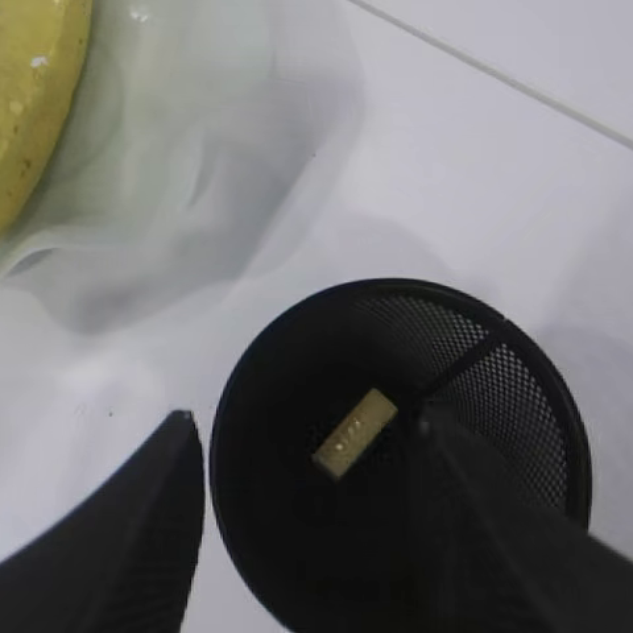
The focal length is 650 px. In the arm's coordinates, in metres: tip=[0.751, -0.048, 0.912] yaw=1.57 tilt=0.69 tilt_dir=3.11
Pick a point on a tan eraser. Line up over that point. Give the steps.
Tan eraser: at (355, 433)
Spot straight below the gripper: (288, 445)
Gap right in the picture ≈ 0.022 m
Gap up in the picture ≈ 0.004 m
Picture right, in the arm's axes = (cos(yaw), sin(yaw)) = (cos(1.57), sin(1.57)) = (0.001, 1.000)
Picture up, in the arm's axes = (-sin(yaw), cos(yaw)) = (-1.000, 0.001)
Move = gap right · picture right + gap up · picture up = 0.022 · (0.001, 1.000) + 0.004 · (-1.000, 0.001) = (-0.004, 0.022) m
Target = tip + move = (0.751, -0.048) + (-0.004, 0.022) = (0.747, -0.026) m
Length of the move = √((-0.004)² + 0.022²) = 0.022 m
Already lined up (within 0.02 m)? 0.022 ≥ 0.02, so no
